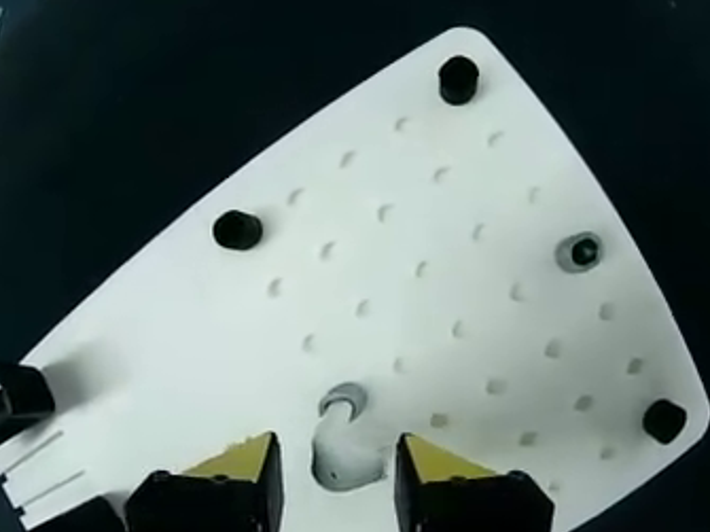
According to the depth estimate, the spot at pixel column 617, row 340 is one hundred sixteen millimetres from the camera.
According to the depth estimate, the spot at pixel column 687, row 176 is one hundred nineteen millimetres from the camera.
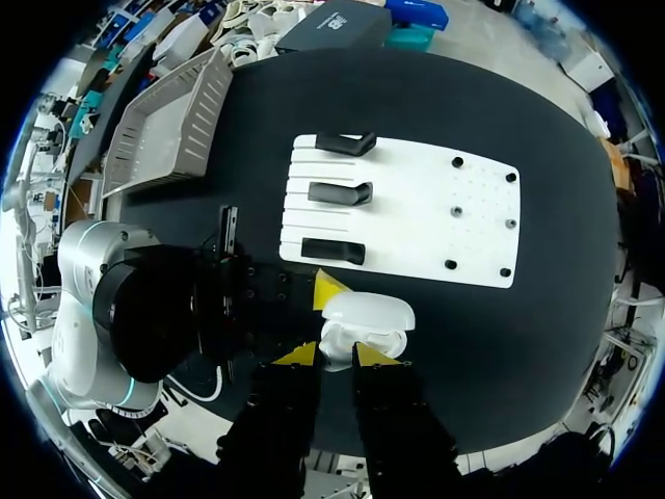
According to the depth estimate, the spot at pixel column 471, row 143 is two hundred fourteen millimetres from the camera.
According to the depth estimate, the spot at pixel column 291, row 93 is two hundred forty-seven millimetres from the camera.
